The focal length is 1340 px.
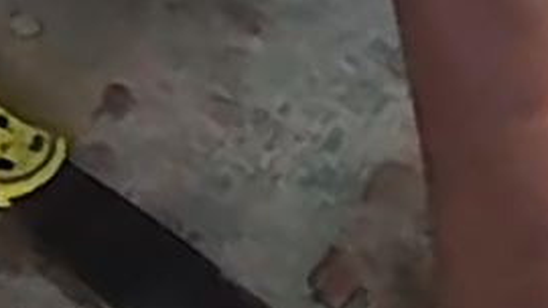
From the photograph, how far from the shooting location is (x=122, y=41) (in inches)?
18.60

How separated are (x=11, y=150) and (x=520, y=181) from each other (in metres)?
0.204

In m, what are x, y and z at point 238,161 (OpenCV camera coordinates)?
(-0.012, 0.002, 0.448)

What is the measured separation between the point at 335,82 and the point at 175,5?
0.067m

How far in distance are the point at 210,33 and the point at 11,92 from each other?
0.074 m

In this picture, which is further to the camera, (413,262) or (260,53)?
(260,53)

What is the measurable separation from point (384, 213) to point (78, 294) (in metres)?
0.102

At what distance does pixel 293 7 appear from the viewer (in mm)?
483

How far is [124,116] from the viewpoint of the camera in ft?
1.489

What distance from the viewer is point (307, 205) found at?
0.440 meters

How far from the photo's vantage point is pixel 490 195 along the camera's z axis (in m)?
0.279

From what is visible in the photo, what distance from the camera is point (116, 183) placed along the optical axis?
0.437 m

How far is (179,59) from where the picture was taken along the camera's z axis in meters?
0.470

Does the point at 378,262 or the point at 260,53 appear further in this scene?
the point at 260,53

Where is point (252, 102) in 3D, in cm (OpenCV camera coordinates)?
(-0.7, -1.8, 46.1)

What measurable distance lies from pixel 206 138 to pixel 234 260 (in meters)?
0.048

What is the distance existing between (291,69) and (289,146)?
0.103 feet

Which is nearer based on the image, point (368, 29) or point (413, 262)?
point (413, 262)

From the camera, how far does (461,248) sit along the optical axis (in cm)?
28.3

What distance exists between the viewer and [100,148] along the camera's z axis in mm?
445

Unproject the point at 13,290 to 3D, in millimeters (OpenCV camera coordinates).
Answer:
(-80, 42, 409)
